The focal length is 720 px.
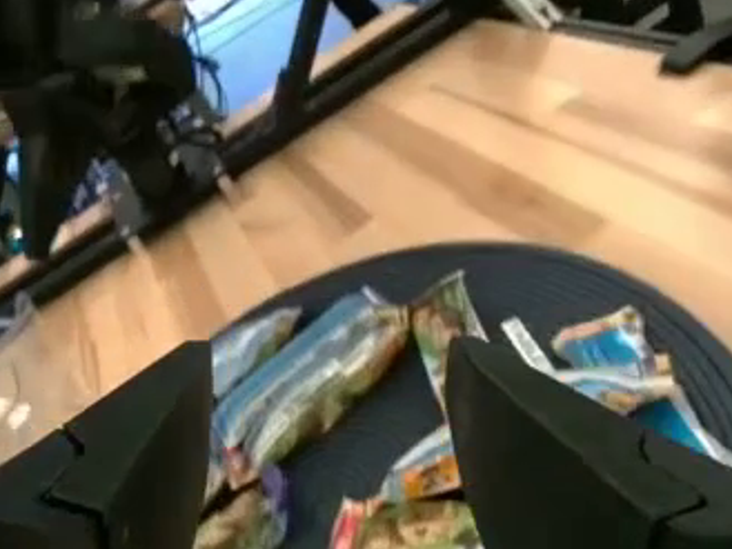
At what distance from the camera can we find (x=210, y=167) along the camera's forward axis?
0.704m

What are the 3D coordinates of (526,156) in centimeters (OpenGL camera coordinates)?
(10.9, 8.3, -52.0)

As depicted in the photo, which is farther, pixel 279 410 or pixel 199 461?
pixel 279 410

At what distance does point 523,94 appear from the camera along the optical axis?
0.590m

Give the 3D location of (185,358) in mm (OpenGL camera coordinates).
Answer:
(-24, -11, -94)

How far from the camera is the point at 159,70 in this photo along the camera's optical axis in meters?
0.313

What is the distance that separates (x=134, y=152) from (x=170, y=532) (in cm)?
64.7

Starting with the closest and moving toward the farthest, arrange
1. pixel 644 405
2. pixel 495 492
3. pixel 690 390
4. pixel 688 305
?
pixel 495 492 < pixel 644 405 < pixel 690 390 < pixel 688 305

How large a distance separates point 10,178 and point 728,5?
7.648 ft

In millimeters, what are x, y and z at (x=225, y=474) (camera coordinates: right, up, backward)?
(-74, -105, -375)

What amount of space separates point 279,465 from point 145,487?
0.329 m

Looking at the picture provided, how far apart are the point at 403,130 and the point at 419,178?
94mm

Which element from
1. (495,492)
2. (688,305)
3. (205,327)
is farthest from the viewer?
(205,327)

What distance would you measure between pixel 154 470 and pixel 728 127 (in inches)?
17.90

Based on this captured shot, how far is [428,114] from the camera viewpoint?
0.638 meters

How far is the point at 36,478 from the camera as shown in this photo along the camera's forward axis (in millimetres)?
62

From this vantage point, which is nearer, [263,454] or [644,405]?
[644,405]

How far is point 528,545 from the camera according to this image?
0.085 meters

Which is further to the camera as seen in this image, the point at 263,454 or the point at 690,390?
the point at 263,454

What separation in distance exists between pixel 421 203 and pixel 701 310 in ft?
0.731

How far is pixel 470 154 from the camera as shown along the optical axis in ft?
1.817

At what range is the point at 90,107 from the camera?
319mm

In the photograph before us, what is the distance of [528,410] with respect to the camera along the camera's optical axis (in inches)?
3.27
